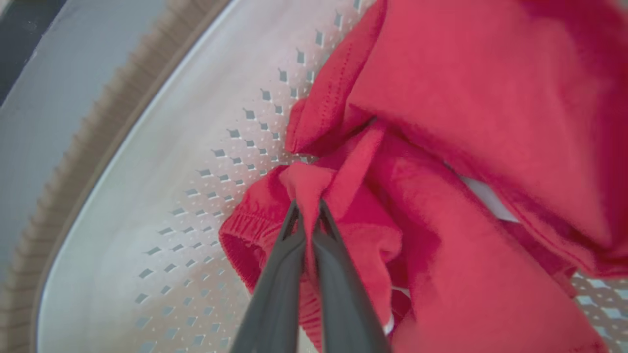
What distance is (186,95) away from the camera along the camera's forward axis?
10.4 centimetres

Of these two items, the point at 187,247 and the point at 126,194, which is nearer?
the point at 126,194

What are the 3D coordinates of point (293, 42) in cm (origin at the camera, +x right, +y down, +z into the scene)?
(-1.1, -7.7, 12.4)

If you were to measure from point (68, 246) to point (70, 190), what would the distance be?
0.028 metres

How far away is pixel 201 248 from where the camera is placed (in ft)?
0.576

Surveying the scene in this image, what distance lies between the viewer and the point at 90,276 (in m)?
0.111

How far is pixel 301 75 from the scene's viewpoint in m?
0.145

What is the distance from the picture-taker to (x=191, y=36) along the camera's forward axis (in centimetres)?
8.9

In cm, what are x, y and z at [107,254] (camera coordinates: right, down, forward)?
(-10.4, 3.3, 11.5)

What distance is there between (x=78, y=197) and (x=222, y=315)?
5.33 inches

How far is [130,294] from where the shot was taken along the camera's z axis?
0.438ft

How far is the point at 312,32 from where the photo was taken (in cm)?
12.7

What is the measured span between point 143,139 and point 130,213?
41mm

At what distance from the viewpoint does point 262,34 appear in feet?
0.358

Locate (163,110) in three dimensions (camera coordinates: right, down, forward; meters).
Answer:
(-0.065, -0.034, 0.100)

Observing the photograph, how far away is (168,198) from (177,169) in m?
0.019

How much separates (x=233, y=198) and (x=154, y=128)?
0.077 metres

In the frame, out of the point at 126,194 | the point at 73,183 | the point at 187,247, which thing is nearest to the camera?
the point at 73,183

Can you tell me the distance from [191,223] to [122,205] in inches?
1.97

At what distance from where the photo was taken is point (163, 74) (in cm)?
9.1

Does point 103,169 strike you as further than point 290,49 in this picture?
No

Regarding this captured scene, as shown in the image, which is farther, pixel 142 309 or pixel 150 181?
pixel 142 309

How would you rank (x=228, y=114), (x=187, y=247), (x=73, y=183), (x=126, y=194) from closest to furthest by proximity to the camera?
(x=73, y=183), (x=126, y=194), (x=228, y=114), (x=187, y=247)
